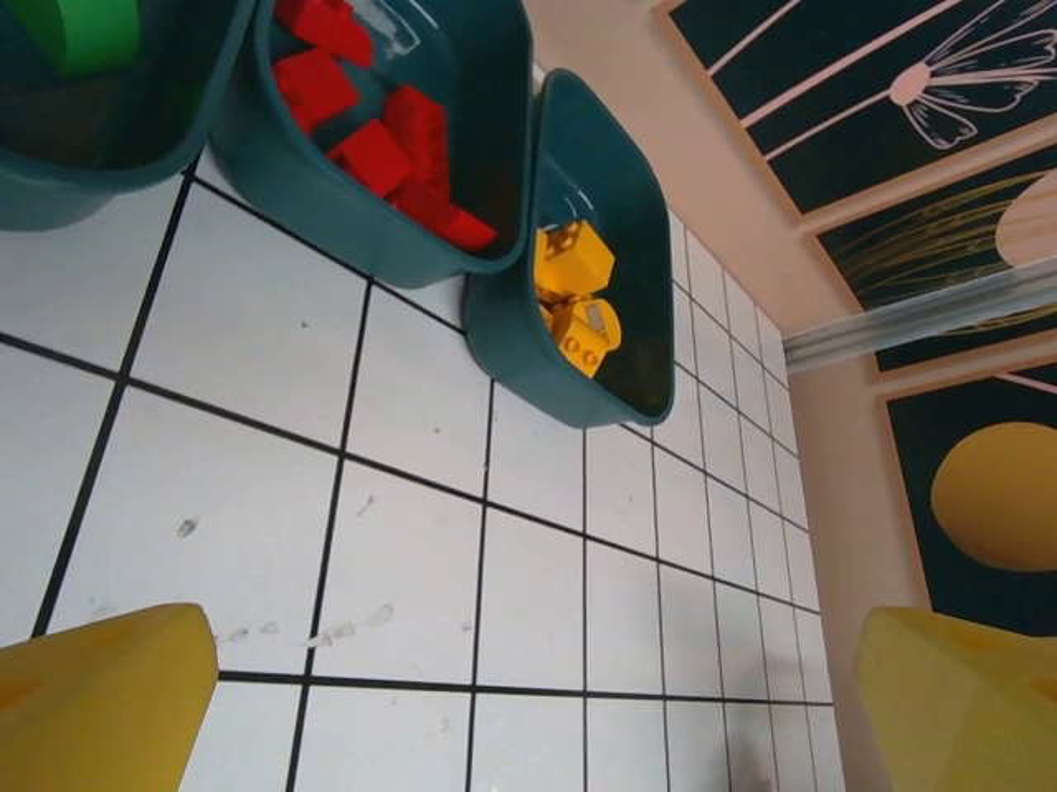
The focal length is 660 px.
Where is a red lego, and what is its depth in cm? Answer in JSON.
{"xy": [369, 155], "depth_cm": 33.1}
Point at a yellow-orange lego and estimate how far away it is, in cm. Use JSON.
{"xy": [585, 329], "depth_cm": 43.7}
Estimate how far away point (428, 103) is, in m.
0.386
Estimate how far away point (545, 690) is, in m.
0.380
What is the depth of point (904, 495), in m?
0.820
